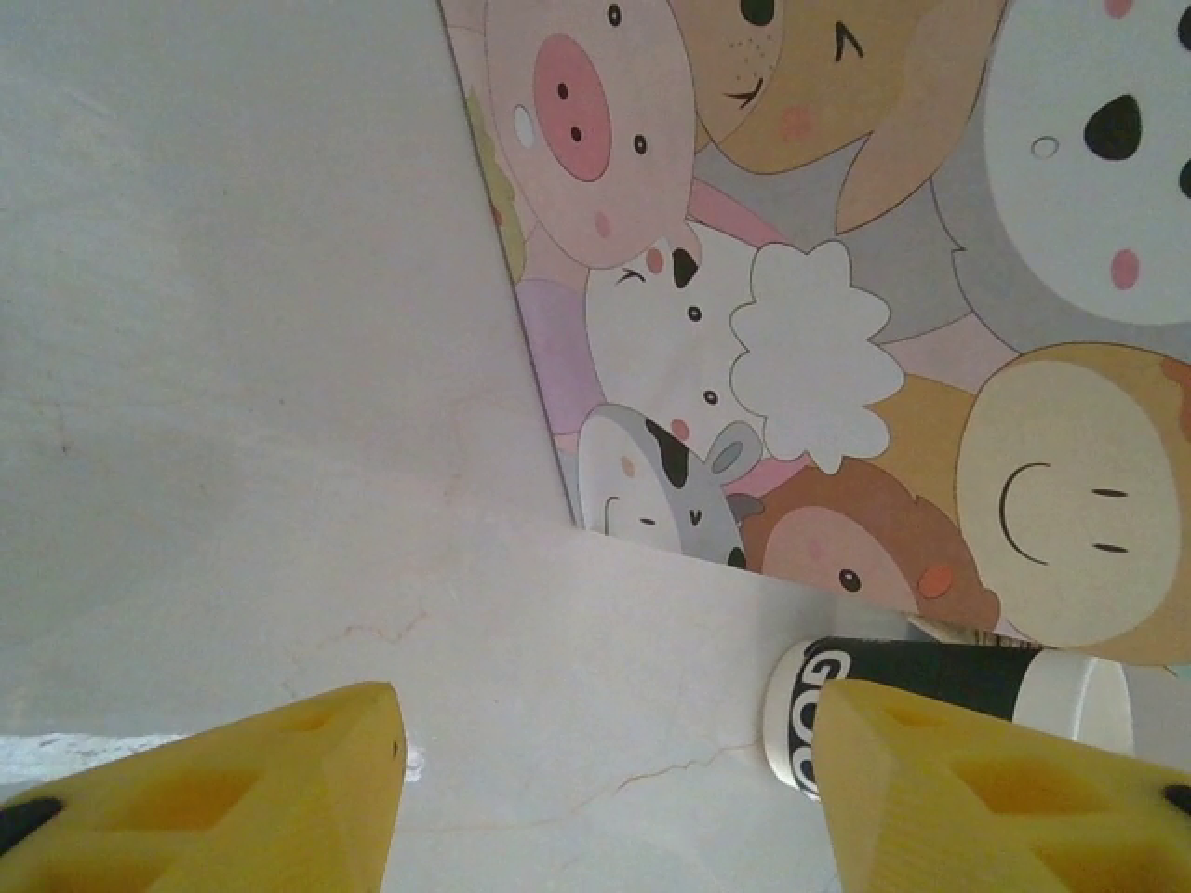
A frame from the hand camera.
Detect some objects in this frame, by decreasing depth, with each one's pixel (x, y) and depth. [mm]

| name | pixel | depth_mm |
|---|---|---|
| black and white paper cup | [1072, 696] | 206 |
| cartoon animal placemat | [881, 302] | 121 |

